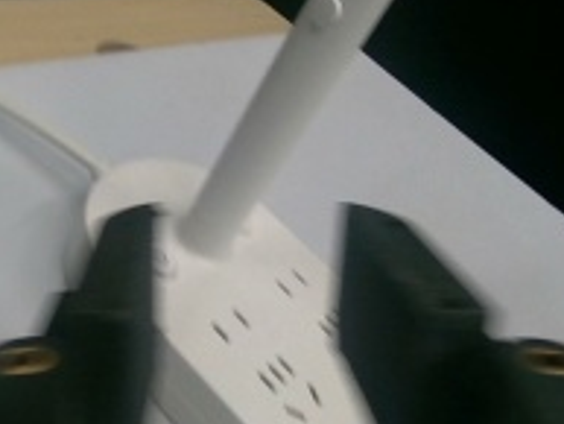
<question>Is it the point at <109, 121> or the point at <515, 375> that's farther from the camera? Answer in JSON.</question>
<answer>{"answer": "point at <109, 121>"}</answer>
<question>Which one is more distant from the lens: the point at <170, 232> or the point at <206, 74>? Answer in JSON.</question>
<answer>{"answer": "point at <206, 74>"}</answer>
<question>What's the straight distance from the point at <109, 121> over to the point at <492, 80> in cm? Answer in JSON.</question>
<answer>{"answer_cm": 73.3}</answer>
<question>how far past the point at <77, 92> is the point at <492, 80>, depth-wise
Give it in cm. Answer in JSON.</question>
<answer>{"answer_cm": 60.1}</answer>
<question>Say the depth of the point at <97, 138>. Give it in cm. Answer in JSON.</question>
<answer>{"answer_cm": 32.7}</answer>
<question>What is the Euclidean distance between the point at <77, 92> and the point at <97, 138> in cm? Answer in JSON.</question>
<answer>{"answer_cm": 4.1}</answer>
